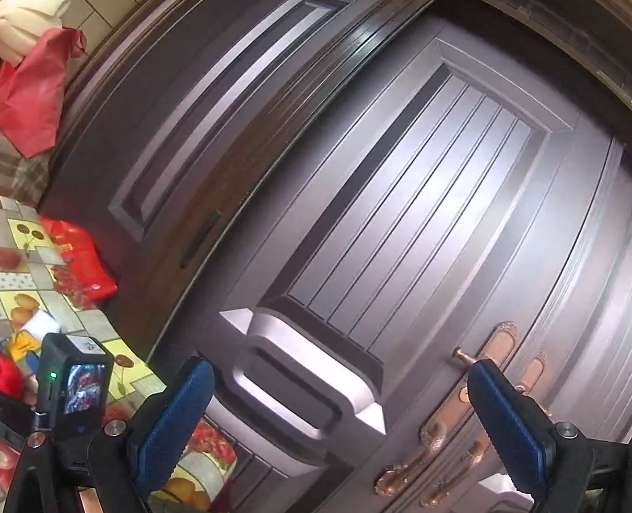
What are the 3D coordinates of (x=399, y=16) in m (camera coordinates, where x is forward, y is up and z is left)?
(0.666, 0.649, -0.207)

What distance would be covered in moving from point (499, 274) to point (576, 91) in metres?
0.68

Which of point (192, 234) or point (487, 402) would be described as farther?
point (192, 234)

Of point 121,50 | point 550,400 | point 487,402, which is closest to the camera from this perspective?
point 487,402

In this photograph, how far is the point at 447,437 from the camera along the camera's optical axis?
0.66m

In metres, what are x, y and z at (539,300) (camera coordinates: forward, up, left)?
(0.654, -0.103, -0.554)

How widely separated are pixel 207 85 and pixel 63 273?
27.06 inches

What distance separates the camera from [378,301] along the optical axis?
718 millimetres

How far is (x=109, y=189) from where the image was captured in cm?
88.5

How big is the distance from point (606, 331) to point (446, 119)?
2.433 ft

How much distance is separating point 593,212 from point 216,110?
112.4 cm

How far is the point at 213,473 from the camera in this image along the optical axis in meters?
0.40

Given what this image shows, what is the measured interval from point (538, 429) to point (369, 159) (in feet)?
2.40

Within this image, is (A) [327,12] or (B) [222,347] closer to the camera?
(B) [222,347]

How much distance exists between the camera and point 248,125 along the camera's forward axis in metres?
0.68

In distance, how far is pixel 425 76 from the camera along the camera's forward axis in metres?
0.73

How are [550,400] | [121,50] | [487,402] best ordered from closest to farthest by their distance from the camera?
1. [487,402]
2. [550,400]
3. [121,50]

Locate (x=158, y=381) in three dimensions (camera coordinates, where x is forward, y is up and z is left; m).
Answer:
(0.514, -0.226, 0.297)

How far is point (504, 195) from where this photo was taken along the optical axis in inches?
27.11

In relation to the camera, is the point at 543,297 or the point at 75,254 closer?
the point at 543,297

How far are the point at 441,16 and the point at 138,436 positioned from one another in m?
1.12

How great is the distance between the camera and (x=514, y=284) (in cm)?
67.0

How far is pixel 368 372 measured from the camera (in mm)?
716
